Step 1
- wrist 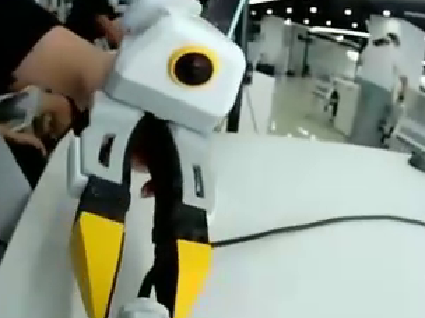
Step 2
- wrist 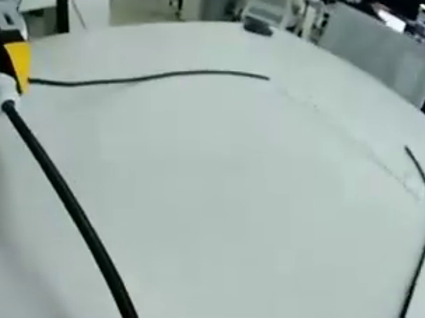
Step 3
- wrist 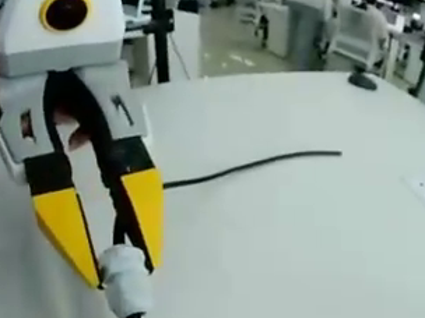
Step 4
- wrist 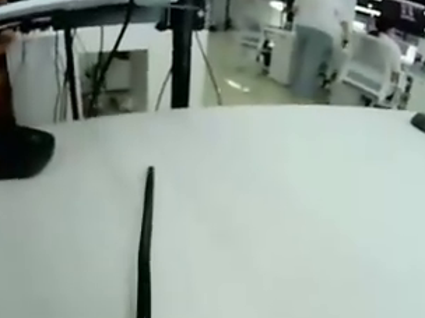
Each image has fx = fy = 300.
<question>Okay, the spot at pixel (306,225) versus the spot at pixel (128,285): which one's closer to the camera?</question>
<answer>the spot at pixel (128,285)</answer>
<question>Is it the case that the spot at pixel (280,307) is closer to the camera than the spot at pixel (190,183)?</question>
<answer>yes</answer>
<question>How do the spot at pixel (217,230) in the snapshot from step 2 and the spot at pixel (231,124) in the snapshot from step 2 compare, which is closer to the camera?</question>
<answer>the spot at pixel (217,230) in the snapshot from step 2</answer>
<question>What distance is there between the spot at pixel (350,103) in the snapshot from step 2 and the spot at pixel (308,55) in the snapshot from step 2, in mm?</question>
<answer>341 mm</answer>
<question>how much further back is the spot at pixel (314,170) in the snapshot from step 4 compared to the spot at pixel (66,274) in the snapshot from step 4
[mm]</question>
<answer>156 mm</answer>
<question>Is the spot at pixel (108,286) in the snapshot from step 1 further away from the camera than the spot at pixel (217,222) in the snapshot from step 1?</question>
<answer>no</answer>
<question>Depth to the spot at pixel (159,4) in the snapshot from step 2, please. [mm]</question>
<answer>4278 mm</answer>
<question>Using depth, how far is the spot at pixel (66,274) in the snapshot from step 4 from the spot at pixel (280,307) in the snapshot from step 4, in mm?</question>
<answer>118 mm</answer>
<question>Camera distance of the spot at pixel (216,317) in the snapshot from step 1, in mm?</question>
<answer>213 mm</answer>
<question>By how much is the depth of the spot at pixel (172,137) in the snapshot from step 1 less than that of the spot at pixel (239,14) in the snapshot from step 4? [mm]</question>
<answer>4801 mm</answer>
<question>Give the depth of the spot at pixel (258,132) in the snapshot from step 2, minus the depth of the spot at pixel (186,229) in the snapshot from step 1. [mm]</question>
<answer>225 mm</answer>
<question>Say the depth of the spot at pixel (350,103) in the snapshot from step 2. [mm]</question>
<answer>585 mm</answer>
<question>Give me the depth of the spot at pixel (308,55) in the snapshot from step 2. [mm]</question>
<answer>859 mm</answer>
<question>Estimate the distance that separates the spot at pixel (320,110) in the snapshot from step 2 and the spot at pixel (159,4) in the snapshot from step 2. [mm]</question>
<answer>4570 mm</answer>
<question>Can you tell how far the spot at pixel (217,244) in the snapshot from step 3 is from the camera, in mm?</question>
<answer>273 mm</answer>
